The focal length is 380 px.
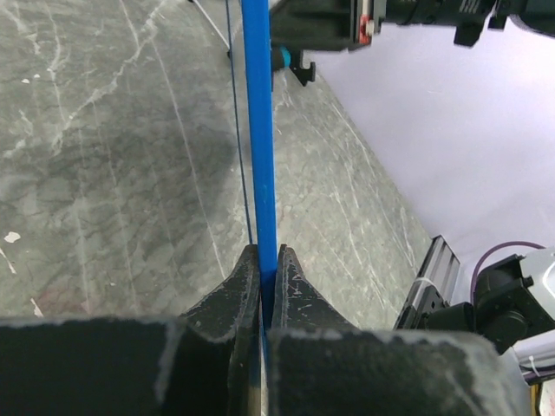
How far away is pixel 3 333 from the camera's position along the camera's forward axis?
0.034 m

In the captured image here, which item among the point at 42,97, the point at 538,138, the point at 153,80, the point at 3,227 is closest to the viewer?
the point at 3,227

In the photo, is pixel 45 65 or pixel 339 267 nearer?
pixel 45 65

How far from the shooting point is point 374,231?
0.534 m

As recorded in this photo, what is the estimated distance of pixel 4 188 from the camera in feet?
0.735

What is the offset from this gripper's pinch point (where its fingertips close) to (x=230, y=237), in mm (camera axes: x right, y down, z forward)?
(-41, 8, 182)

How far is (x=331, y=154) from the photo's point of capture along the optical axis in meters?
0.560

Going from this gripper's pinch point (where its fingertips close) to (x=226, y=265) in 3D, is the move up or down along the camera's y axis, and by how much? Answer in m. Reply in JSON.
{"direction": "down", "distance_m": 0.029}

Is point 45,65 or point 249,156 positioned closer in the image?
point 45,65

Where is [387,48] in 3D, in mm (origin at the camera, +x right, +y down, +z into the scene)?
(199, -288, 669)

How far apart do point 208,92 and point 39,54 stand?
0.166 m

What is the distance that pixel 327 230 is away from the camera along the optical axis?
0.448 metres

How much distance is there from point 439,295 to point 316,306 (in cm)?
54.7

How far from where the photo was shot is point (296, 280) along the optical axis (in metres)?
0.104

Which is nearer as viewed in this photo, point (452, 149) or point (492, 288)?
point (492, 288)

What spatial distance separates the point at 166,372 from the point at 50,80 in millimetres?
315

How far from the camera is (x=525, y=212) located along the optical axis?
635 mm

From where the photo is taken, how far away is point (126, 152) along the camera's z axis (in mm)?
298

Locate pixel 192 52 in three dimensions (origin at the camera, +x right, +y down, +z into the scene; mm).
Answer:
(-97, -179, 433)

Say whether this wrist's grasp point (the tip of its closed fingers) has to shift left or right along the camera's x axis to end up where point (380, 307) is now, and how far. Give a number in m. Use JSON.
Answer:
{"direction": "right", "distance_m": 0.125}

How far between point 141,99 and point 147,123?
27 mm

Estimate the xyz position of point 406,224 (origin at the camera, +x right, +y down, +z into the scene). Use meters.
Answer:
(0.222, 0.029, 0.634)

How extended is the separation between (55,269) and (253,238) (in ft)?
0.558

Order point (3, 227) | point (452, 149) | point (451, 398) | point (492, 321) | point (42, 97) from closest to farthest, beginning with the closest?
1. point (451, 398)
2. point (3, 227)
3. point (42, 97)
4. point (492, 321)
5. point (452, 149)

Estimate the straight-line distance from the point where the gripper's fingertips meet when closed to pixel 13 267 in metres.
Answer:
0.155

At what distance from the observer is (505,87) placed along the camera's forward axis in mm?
593

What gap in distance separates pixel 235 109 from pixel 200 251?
0.666 ft
